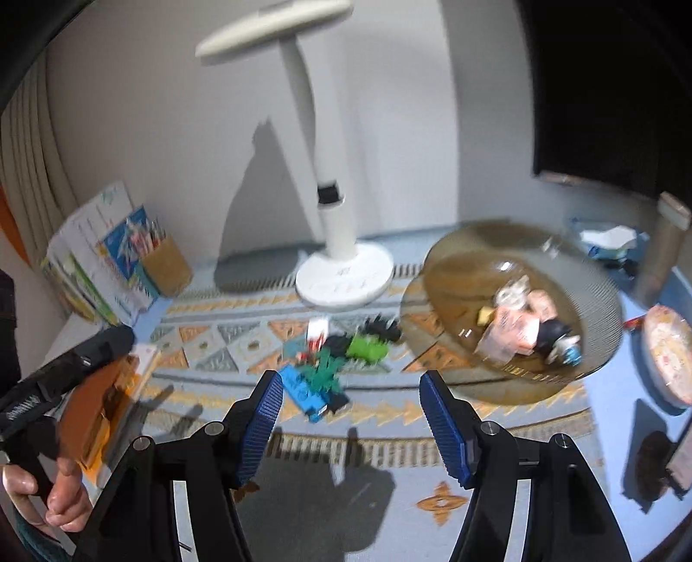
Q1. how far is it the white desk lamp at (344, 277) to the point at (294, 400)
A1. Around 20.0 centimetres, point to point.

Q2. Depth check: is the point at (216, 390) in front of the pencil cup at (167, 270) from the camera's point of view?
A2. Yes.

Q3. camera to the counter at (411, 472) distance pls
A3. Close to 20.8 centimetres.

